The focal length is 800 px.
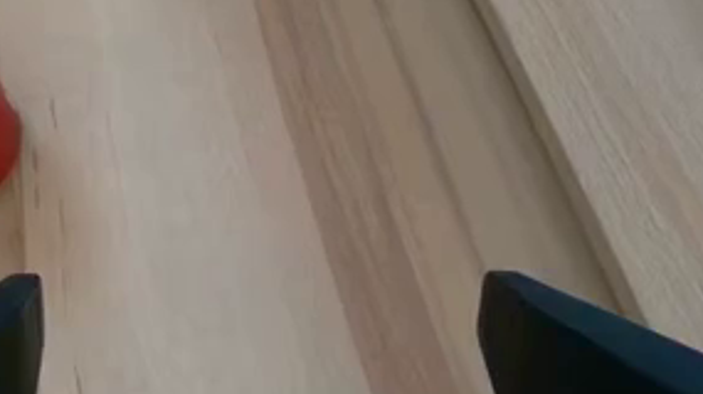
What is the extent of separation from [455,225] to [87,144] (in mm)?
145

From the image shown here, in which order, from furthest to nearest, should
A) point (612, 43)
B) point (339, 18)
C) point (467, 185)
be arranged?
1. point (339, 18)
2. point (467, 185)
3. point (612, 43)

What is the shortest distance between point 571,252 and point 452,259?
4.0 centimetres

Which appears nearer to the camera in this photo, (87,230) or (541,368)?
(541,368)

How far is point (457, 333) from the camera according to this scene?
11.25 inches

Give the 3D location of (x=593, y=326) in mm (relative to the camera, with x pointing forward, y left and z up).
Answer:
(93, -25, -14)

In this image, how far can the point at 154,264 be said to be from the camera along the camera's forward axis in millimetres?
292

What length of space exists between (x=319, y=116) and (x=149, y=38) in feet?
0.270

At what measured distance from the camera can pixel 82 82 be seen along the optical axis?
0.322m

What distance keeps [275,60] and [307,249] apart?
8.3 centimetres

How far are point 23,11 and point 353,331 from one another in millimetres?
201

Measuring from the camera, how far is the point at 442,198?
0.305m

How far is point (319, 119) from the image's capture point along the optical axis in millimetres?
317

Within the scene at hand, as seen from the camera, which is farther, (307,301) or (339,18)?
(339,18)

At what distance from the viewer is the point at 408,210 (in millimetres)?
303

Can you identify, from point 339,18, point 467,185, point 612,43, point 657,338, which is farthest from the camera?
point 339,18

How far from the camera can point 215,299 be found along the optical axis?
0.943 feet

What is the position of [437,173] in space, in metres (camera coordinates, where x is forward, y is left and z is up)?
(0.309, -0.030, 0.009)

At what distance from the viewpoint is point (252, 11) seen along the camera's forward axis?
33.6 cm

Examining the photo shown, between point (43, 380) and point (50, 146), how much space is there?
9.4cm

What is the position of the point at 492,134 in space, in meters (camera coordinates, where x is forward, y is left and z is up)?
(0.315, -0.051, 0.024)

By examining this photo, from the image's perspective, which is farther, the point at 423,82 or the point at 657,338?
the point at 423,82

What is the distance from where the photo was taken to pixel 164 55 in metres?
0.327
